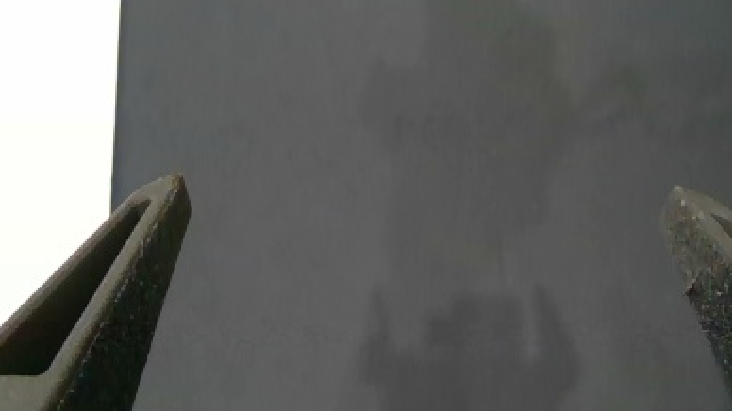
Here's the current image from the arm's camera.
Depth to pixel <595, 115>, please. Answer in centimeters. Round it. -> I'd say 40 cm.
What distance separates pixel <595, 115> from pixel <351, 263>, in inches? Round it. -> Looks like 7 in.
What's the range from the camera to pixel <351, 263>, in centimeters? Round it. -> Estimated at 42 cm.
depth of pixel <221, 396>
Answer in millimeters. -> 430 mm or so.
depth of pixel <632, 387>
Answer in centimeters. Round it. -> Depth: 38 cm.
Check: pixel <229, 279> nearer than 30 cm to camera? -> No.
